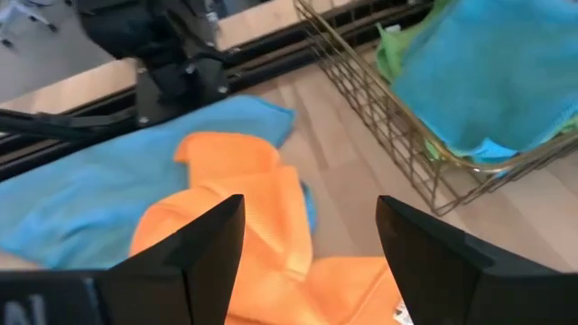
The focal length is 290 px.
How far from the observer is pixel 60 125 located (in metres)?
0.365

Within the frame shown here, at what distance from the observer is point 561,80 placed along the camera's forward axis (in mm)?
226

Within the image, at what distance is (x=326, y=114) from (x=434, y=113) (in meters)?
0.117

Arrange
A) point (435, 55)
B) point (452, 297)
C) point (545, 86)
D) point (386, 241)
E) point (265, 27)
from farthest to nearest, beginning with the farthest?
point (265, 27) → point (435, 55) → point (545, 86) → point (386, 241) → point (452, 297)

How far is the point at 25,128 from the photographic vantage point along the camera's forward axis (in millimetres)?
351

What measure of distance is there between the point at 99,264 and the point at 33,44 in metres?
2.991

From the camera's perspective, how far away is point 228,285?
0.088 meters

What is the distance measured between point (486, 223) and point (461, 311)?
0.224m

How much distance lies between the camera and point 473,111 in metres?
0.263

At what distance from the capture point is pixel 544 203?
0.806 feet

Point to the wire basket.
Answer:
(406, 153)

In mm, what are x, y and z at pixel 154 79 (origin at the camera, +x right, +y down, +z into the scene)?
(-166, -103, 366)

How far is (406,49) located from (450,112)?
104 millimetres

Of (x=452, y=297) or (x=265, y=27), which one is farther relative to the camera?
(x=265, y=27)

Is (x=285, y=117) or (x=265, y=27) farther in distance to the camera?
(x=265, y=27)

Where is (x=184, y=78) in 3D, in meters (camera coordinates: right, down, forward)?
(-0.129, -0.104, 0.366)

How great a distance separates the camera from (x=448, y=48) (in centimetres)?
28.7

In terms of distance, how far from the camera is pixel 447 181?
273mm
